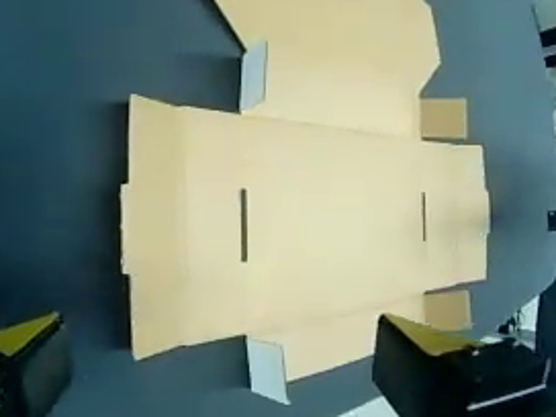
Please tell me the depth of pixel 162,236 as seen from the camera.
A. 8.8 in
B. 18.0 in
A
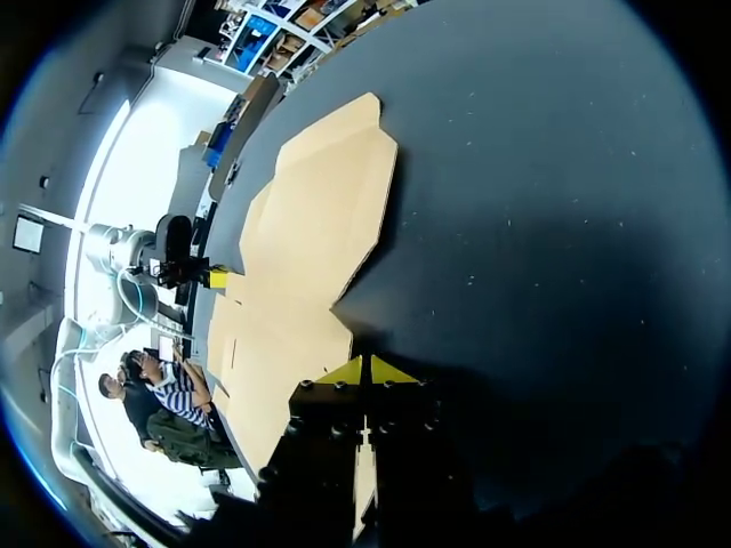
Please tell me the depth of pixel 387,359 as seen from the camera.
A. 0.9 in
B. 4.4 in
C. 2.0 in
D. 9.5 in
B
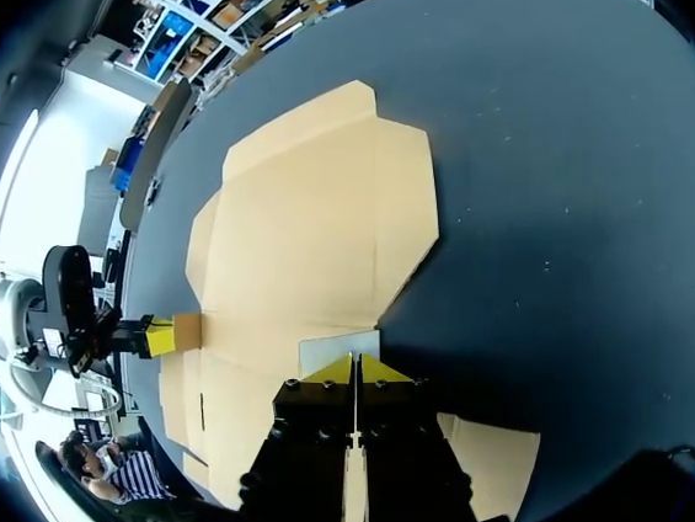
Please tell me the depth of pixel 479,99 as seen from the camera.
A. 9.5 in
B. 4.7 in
B
